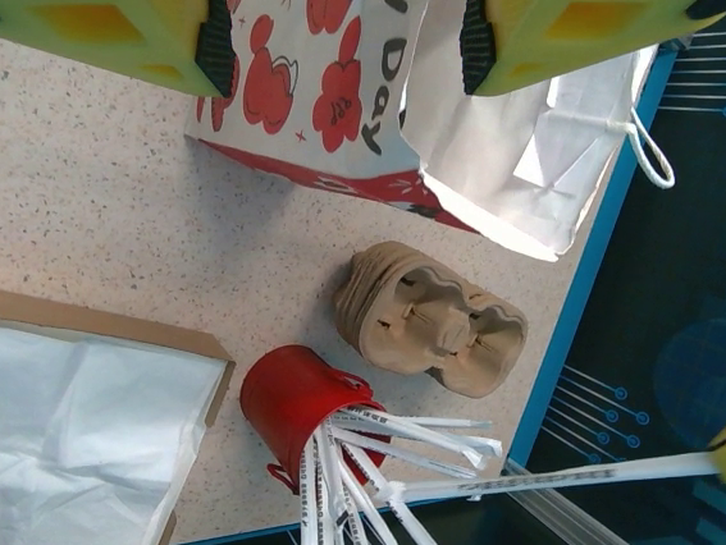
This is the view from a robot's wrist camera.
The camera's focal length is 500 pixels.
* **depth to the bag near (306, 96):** 234 mm
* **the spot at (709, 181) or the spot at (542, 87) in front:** the spot at (542, 87)
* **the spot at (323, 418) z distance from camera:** 387 mm
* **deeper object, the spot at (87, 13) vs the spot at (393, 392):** the spot at (393, 392)
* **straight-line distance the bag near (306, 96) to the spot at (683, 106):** 729 mm
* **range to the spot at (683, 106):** 736 mm
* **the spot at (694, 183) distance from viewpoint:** 711 mm
